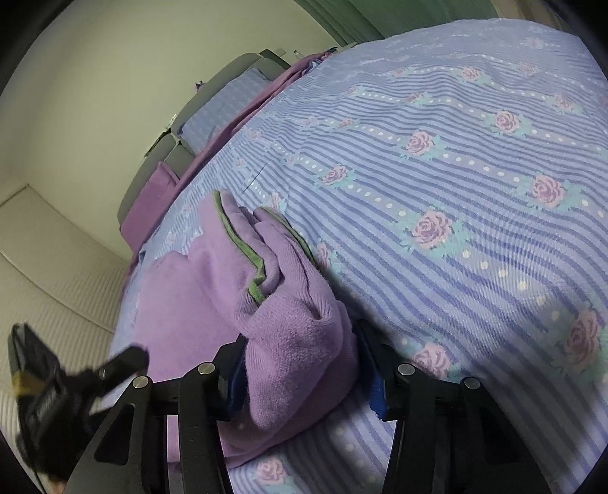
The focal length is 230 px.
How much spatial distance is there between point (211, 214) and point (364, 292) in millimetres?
99

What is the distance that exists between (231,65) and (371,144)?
1.809 meters

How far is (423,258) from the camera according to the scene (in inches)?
3.24

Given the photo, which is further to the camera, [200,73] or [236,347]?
[200,73]

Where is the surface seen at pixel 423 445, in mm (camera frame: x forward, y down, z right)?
(38, 45, 29)

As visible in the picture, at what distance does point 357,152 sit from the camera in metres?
0.142

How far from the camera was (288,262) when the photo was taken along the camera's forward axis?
102 mm

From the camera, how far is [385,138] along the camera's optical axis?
0.433 feet

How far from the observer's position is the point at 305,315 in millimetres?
78

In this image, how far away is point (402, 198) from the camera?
103 mm

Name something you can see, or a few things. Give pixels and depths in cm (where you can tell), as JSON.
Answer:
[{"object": "pale panelled wall", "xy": [57, 266]}, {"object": "grey headboard", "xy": [213, 91], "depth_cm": 122.1}]

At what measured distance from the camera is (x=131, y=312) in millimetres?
445

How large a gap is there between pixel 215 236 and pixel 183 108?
1850 mm

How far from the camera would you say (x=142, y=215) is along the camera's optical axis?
1395mm

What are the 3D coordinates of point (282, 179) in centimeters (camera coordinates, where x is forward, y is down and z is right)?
(18.7, -6.8, -2.0)

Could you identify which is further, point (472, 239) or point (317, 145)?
point (317, 145)

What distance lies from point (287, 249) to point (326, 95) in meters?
0.246

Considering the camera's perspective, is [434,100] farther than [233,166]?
No
